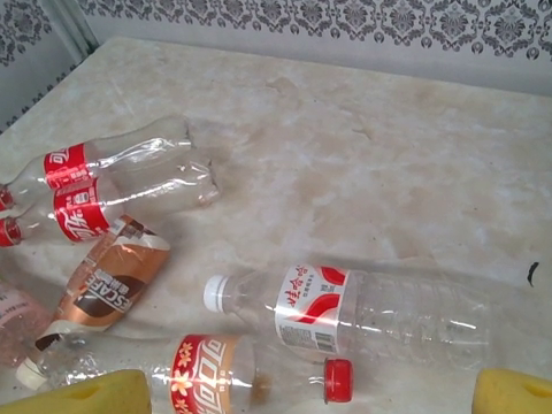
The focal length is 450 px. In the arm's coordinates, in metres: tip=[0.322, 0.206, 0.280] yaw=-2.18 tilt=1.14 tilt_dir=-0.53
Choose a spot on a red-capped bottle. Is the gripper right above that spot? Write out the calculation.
Red-capped bottle: at (227, 378)
Spot straight below the gripper: below the image
Offset right in the image ≈ -0.095 m
Offset up in the image ≈ 0.082 m
Image right, in the arm's axes = (cos(yaw), sin(yaw)) = (cos(-2.18), sin(-2.18)) = (-0.572, -0.820)
Image up, in the arm's axes = (-sin(yaw), cos(yaw)) = (0.820, -0.572)
Move = offset right × image right + offset up × image up = -0.095 × (-0.572, -0.820) + 0.082 × (0.820, -0.572) = (0.122, 0.031) m
New position = tip + move = (0.322, 0.206) + (0.122, 0.031) = (0.444, 0.237) m
Length of the move = √(0.122² + 0.031²) = 0.126 m
Lined up (within 0.02 m)? 0.126 ≥ 0.02, so no
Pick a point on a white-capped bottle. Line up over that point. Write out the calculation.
White-capped bottle: at (344, 315)
Spot straight below the gripper: below the image
Offset right in the image ≈ -0.010 m
Offset up in the image ≈ 0.123 m
Image right, in the arm's axes = (cos(yaw), sin(yaw)) = (cos(-2.18), sin(-2.18)) = (-0.572, -0.820)
Image up, in the arm's axes = (-sin(yaw), cos(yaw)) = (0.820, -0.572)
Move = offset right × image right + offset up × image up = -0.010 × (-0.572, -0.820) + 0.123 × (0.820, -0.572) = (0.107, -0.062) m
New position = tip + move = (0.322, 0.206) + (0.107, -0.062) = (0.429, 0.144) m
Length of the move = √(0.107² + (-0.062)²) = 0.124 m
Lined up to begin with (within 0.02 m)? 0.124 ≥ 0.02, so no
